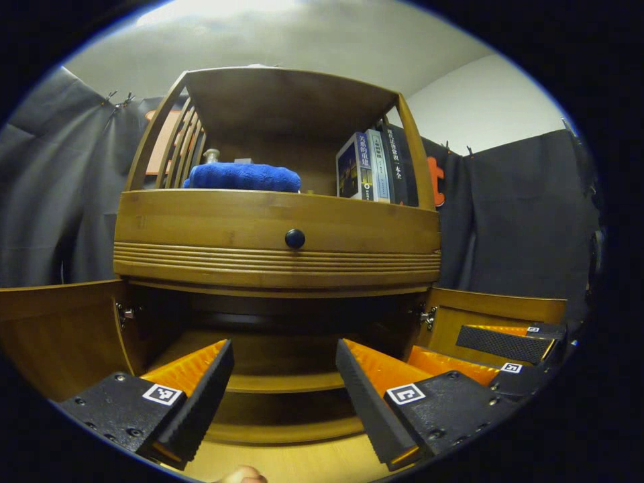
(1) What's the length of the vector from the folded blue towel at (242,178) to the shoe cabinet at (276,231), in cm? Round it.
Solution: 11
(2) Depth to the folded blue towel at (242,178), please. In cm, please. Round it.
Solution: 29
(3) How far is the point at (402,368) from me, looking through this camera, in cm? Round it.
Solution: 9
